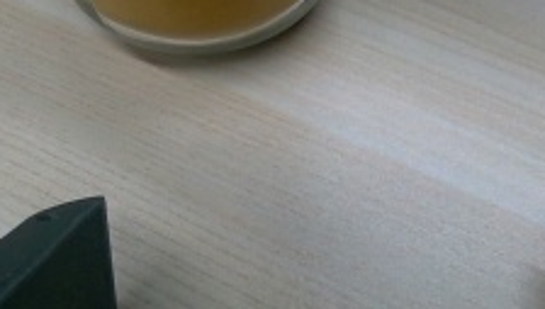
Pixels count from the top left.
Q1. how about the point at <405, 293>, is it farther than 0.18 meters from the camera
A. Yes B. No
A1. B.

Q2. depth from camera for the point at <426, 152>
A. 0.07 meters B. 0.15 meters C. 0.33 meters D. 0.72 meters
A2. B.

Q3. Find the distance between the wooden table located at <417, 139> and the camera.
A. 0.28 meters B. 0.49 meters C. 0.16 meters D. 0.86 meters
A3. C.

Q4. Kindly provide the distance between the point at <441, 130> and the point at <426, 152>. Report lengths in m. No need to be exact.
A4. 0.01 meters.

Q5. I want to know how far the point at <127, 139> is from the camera.
A. 0.62 meters B. 0.16 meters C. 0.32 meters
A5. B.

